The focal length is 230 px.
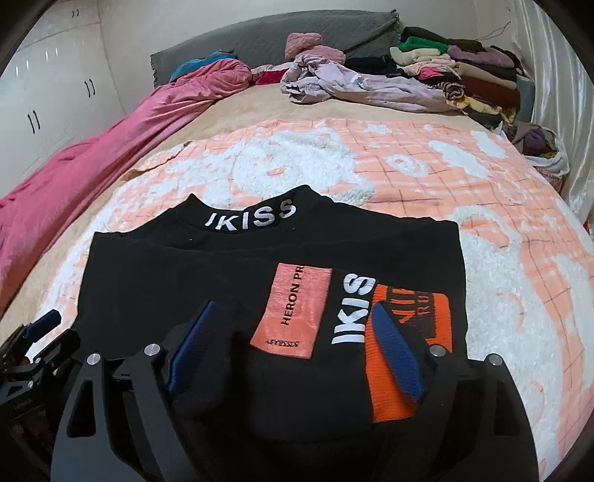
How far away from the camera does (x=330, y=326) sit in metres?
0.14

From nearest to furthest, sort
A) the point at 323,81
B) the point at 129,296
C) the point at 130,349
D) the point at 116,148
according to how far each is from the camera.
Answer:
the point at 130,349 → the point at 129,296 → the point at 116,148 → the point at 323,81

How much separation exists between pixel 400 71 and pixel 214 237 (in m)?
1.61

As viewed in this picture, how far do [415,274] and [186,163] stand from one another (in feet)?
1.44

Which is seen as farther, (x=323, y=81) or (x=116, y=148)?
(x=323, y=81)

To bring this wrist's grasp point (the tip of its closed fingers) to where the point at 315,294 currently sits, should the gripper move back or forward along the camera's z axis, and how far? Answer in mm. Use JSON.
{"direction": "forward", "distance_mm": 25}

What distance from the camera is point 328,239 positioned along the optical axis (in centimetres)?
19.0

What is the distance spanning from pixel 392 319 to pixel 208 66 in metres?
1.58

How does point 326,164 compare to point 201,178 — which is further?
point 201,178

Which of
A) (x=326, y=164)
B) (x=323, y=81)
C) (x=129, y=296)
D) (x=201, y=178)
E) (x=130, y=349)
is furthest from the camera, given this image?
(x=323, y=81)

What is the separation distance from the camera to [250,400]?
0.10 m

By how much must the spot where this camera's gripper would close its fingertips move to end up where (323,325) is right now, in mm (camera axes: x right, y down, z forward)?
(17, 16, 8)

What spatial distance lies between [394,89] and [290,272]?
2.273 ft

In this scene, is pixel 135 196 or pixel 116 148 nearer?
pixel 135 196

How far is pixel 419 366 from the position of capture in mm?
63

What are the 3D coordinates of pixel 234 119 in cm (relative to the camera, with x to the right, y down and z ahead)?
(-18.8, -38.7, 61.3)

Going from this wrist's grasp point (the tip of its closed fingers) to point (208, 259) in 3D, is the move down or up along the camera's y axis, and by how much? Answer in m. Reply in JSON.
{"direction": "up", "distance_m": 0.023}

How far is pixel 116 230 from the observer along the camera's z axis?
27.5 centimetres

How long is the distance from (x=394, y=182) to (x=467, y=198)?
0.10 m

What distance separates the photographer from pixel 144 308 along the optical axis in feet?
0.50

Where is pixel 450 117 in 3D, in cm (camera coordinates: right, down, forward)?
(45.7, -37.1, 47.5)

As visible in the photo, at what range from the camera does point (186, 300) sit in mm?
157

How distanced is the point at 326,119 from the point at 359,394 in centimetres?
50.3

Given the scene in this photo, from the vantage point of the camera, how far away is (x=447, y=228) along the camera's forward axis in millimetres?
166

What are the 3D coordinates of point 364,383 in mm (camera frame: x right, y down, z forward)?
(38, 77, 104)

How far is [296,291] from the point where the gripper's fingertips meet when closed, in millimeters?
29

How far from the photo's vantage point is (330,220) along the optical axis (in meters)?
0.20
